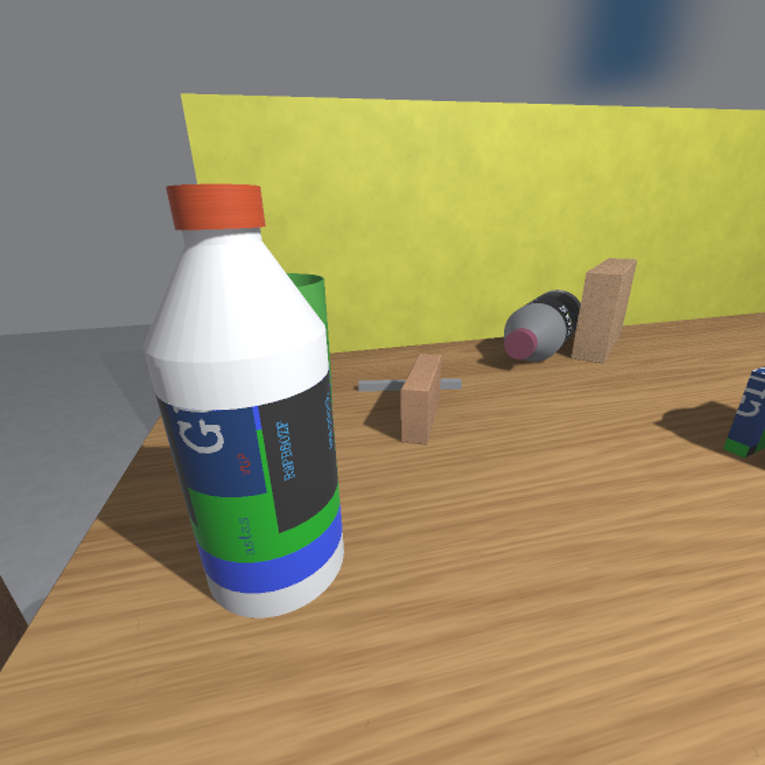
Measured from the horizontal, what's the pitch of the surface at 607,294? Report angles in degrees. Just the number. 90
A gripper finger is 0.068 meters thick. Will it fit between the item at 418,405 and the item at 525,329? Yes.
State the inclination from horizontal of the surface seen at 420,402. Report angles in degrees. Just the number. 89
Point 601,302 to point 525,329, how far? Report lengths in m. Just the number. 0.093
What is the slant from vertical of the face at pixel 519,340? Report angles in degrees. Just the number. 1
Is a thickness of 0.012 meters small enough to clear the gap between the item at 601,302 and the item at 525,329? No.
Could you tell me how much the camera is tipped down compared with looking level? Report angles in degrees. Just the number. 23
